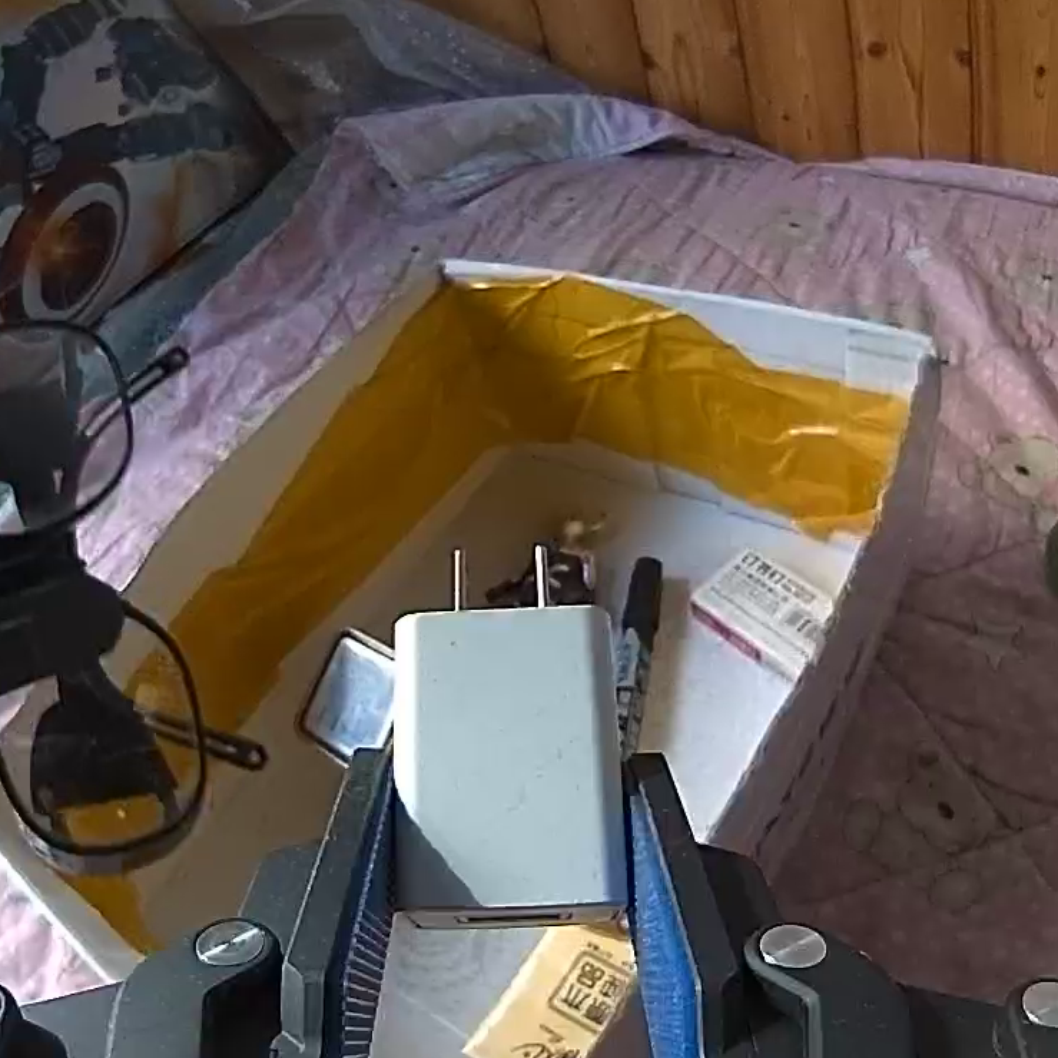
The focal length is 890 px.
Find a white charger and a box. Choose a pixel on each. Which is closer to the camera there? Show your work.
White charger: pixel (507, 759), depth ~ 11.2 cm
Box: pixel (507, 403), depth ~ 43.5 cm
Compare the depths: 11.2 < 43.5
Answer: white charger
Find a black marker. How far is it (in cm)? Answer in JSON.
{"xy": [642, 610], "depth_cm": 36.7}
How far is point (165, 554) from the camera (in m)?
0.31
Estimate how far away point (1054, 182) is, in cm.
50.3
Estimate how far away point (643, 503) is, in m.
0.42
